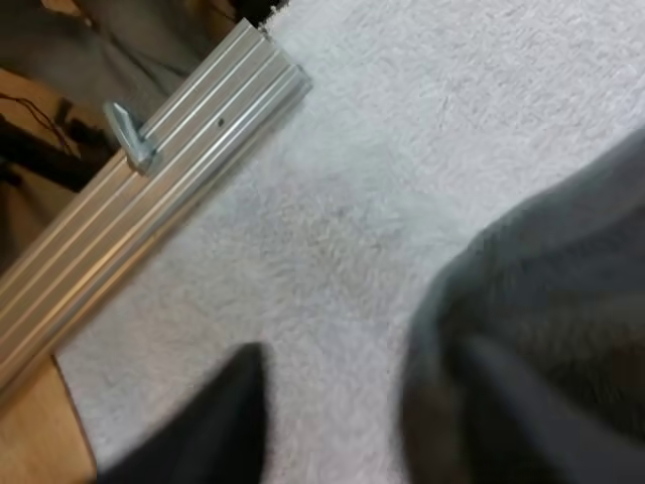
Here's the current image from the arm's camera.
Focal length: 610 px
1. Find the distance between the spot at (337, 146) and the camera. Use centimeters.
35.7 centimeters.
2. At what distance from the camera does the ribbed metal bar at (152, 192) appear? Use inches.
15.7 inches.
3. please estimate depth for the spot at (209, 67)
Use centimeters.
41.2 centimeters.
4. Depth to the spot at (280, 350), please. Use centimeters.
32.7 centimeters.
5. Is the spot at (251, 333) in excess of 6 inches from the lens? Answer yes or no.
Yes.
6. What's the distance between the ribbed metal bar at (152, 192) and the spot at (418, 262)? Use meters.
0.190 meters.
